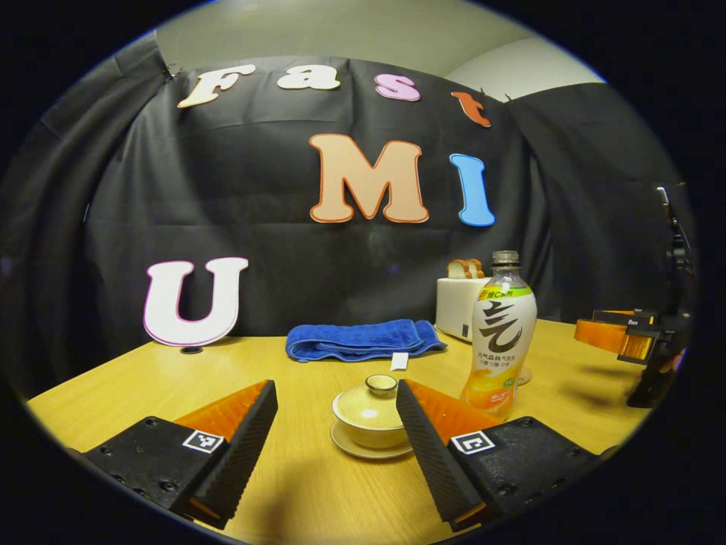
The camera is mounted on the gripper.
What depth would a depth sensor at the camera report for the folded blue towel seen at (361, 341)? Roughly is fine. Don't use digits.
Five hundred twenty millimetres.
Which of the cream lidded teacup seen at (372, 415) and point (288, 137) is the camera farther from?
Point (288, 137).
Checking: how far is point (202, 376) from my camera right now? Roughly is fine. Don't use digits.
Three hundred eight millimetres.
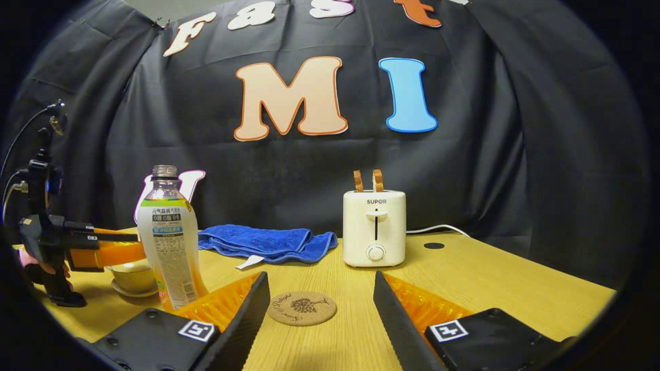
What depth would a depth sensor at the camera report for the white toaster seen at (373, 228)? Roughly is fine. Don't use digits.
Four hundred five millimetres.
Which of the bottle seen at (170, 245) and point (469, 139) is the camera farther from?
Point (469, 139).
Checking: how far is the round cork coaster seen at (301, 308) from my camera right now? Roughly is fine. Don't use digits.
Two hundred seventy-one millimetres.
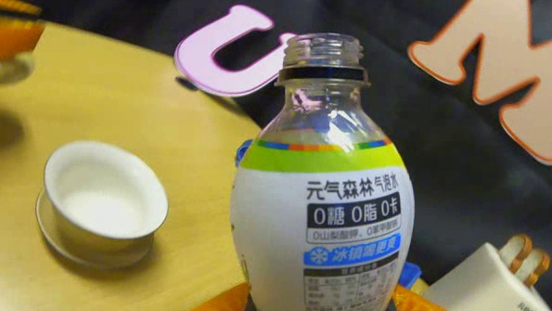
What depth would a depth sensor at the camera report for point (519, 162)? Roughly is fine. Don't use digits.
Four hundred fifty-one millimetres.
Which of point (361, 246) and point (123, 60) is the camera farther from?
Point (123, 60).
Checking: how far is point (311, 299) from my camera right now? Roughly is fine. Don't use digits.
Eighty-two millimetres.
